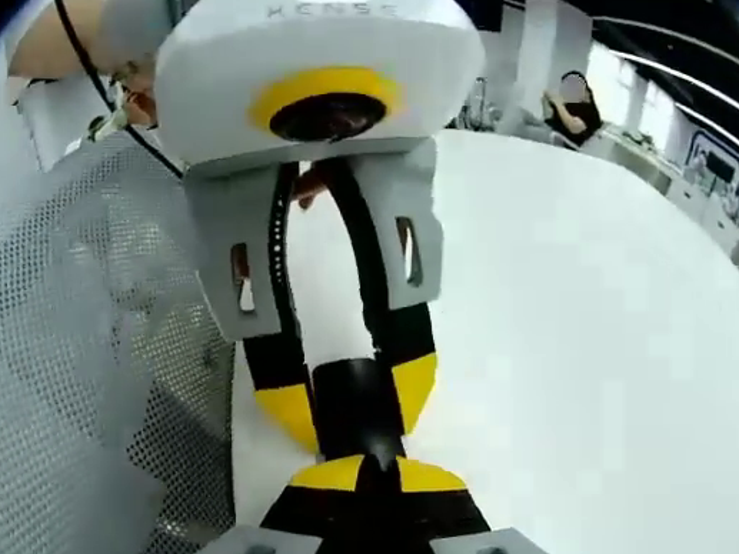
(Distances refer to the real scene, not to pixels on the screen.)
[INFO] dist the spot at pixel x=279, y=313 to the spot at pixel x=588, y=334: 22.7 centimetres
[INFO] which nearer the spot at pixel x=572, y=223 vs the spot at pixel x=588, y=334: The spot at pixel x=588, y=334
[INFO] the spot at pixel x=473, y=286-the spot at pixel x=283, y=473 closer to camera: The spot at pixel x=283, y=473
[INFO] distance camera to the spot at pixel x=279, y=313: 11.4 centimetres
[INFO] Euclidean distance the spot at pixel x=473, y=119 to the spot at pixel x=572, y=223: 187.1 centimetres
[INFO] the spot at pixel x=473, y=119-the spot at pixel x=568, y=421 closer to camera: The spot at pixel x=568, y=421
